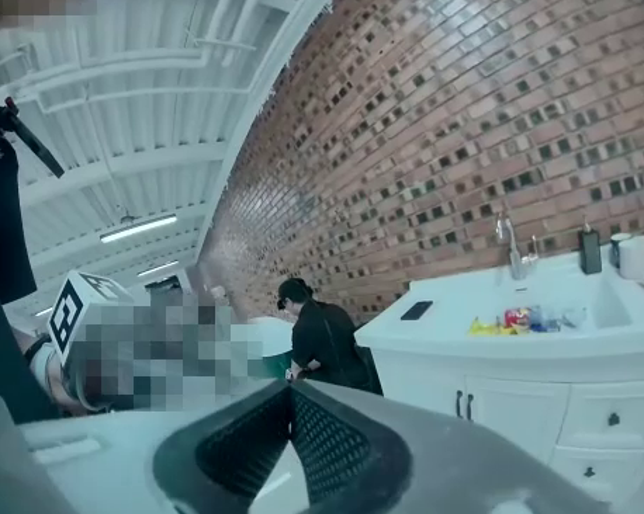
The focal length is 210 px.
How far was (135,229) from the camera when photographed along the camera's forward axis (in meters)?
2.37

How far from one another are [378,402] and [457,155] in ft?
3.28

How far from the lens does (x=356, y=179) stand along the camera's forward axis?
1.18 meters

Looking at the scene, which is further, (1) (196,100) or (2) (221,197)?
(2) (221,197)

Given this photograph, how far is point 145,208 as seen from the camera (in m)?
2.75

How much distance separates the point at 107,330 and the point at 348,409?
181 mm

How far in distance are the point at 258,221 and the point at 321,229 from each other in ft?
3.12

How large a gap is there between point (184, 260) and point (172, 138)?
13.706ft

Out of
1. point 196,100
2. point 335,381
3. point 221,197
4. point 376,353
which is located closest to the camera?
point 376,353

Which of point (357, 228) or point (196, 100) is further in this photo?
point (196, 100)

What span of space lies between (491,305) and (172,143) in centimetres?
299.8

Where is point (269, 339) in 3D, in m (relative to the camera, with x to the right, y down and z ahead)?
(-0.516, 0.819, 1.979)

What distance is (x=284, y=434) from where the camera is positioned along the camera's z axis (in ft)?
0.28

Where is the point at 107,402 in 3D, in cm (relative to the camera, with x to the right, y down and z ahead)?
(-16.1, 10.9, 9.2)

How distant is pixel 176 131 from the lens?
1828mm

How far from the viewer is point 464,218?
835 millimetres

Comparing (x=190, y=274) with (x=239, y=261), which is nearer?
(x=239, y=261)

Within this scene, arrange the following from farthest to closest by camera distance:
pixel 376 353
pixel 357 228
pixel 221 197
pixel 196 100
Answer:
pixel 221 197 > pixel 196 100 > pixel 357 228 > pixel 376 353

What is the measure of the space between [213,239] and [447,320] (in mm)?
3926

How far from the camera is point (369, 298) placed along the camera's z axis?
4.419 ft

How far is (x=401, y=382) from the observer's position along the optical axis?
704 millimetres

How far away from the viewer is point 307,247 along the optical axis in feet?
5.49

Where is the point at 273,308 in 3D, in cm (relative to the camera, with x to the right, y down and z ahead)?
(-58.5, 62.5, 249.7)
